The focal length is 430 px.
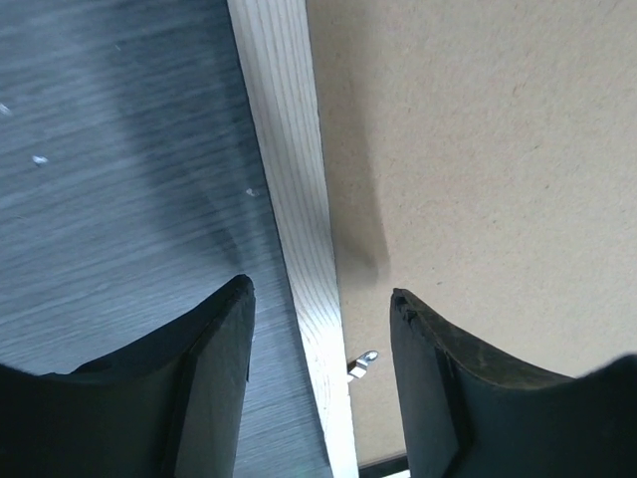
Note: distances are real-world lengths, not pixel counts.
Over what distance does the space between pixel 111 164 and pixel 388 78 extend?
0.258ft

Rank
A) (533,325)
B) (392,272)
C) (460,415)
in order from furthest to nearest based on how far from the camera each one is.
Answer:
(533,325)
(392,272)
(460,415)

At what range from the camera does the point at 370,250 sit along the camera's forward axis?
0.500 feet

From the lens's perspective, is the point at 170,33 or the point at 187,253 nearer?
the point at 170,33

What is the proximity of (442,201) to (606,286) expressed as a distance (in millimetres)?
115

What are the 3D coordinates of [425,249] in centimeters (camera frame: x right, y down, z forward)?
(4.0, 0.4, 15.7)

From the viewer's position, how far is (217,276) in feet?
0.506

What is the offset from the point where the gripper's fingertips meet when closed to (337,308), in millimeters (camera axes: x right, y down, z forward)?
(6, 6, 5)

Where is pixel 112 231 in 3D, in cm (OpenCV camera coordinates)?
(-6.2, -0.2, 13.2)

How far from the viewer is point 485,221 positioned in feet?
0.508

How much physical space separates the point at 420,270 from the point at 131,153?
0.107 meters

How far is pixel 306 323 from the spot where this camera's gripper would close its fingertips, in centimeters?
1.4

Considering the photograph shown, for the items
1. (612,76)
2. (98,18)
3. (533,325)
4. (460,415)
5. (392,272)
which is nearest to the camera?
(460,415)

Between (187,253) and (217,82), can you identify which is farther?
(187,253)

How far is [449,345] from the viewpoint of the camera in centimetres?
8.9

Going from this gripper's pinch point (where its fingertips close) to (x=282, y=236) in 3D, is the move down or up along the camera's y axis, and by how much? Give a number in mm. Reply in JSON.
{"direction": "up", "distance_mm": 19}

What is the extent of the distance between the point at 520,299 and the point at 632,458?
16.8cm

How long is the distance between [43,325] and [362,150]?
124mm

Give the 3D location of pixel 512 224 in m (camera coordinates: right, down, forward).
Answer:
(0.073, -0.005, 0.159)

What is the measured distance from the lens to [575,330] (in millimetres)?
219

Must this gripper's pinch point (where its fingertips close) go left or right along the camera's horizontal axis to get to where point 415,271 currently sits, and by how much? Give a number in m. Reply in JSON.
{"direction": "right", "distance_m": 0.036}

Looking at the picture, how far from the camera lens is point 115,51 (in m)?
0.101

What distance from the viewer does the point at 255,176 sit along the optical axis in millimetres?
131

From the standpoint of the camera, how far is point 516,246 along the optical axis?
0.547 feet

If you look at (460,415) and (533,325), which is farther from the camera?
(533,325)

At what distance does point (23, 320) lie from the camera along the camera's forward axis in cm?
14.7

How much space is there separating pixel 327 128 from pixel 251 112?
0.023 metres
